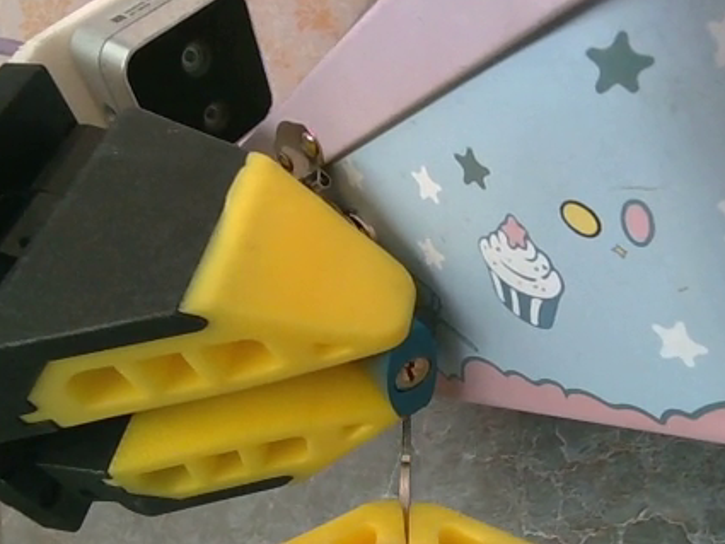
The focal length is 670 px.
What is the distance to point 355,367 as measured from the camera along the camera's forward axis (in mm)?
125

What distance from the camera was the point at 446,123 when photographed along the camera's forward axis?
0.097 meters

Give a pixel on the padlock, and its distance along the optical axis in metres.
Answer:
[408,370], 0.124 metres

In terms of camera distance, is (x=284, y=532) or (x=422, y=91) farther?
(x=284, y=532)

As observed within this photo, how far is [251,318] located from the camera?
0.103 m

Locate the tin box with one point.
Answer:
(678, 224)

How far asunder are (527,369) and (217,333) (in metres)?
0.052

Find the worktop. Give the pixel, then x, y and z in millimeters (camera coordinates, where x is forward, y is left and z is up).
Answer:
(661, 505), at (167, -78, -61)

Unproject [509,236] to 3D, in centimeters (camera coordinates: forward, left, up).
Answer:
(10.0, -2.2, 0.5)

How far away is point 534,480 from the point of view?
20.2cm

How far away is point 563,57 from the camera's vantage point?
77mm

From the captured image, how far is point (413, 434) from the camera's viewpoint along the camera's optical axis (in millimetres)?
256

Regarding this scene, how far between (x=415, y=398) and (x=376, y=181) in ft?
0.139

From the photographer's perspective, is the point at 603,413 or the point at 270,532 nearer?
the point at 603,413

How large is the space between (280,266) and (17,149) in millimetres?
61

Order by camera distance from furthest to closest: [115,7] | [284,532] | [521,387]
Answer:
[284,532]
[115,7]
[521,387]

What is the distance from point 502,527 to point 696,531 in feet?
0.199

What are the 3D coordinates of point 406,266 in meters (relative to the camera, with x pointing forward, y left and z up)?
(0.127, -0.009, 0.001)

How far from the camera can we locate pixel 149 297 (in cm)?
10.3

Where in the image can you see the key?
[401,471]

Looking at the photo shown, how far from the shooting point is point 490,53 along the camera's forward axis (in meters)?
0.084
